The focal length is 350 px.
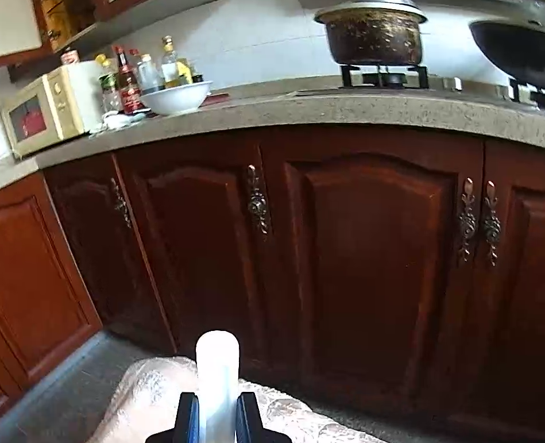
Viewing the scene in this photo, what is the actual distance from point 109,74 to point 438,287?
3.782 ft

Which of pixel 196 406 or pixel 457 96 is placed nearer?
pixel 196 406

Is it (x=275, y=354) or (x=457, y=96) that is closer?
(x=457, y=96)

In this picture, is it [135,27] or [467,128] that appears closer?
[467,128]

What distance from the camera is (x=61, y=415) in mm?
912

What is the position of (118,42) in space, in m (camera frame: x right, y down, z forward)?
(-0.616, -0.843, 1.332)

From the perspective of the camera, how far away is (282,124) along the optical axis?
612 mm

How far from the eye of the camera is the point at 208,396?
0.101 metres

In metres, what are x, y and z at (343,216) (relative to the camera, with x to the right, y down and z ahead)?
(0.132, -0.013, 0.656)

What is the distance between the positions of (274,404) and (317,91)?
613 mm

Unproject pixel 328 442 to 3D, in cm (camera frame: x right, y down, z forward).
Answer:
(5.2, 17.1, 24.1)

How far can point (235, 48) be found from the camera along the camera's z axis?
1174mm

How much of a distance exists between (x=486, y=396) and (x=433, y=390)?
0.135m

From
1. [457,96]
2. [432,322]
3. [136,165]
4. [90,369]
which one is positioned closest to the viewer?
[457,96]

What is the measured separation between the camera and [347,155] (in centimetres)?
60.5

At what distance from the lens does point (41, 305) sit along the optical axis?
99.2 cm

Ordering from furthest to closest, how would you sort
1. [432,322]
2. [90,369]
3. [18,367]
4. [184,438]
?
[90,369] > [18,367] > [432,322] > [184,438]

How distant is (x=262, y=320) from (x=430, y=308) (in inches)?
16.18

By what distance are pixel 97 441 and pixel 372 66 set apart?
0.872 meters

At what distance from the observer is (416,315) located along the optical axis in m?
0.657

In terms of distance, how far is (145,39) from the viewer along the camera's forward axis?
1.283 meters

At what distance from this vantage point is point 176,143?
0.741m

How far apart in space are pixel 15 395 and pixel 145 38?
4.808 feet
